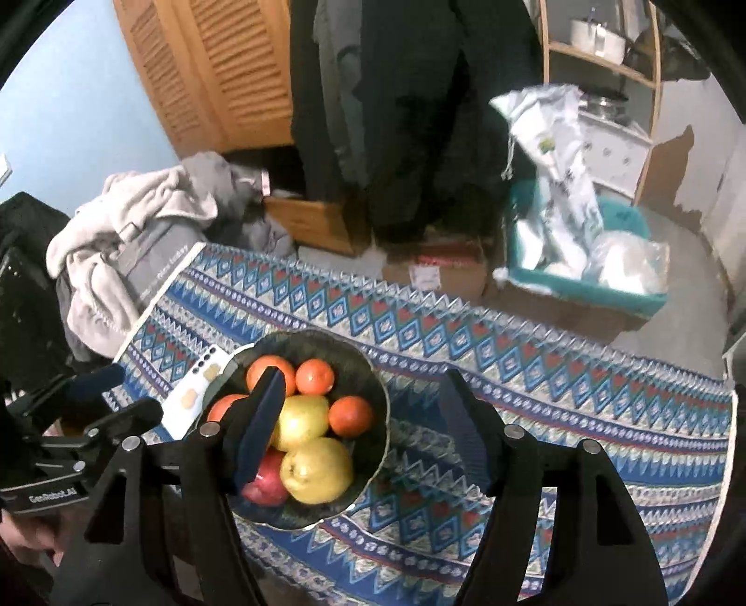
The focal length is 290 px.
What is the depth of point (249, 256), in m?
0.494
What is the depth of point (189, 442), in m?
0.065
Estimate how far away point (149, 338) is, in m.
0.439
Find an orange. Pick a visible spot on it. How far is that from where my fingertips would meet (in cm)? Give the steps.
Where the fingertips would meet: pixel (363, 381), depth: about 12.9 cm
Orange: pixel (350, 415), depth: about 27.9 cm
Forward = object depth - fingertip depth = 27.9 - 12.9 = 15.0 cm
Right of the fingertips: about -1.1 cm
Down from the fingertips: about 8.0 cm
Distance = sqrt(forward^2 + right^2 + down^2) = sqrt(15.0^2 + (-1.1)^2 + 8.0^2) = 17.0 cm
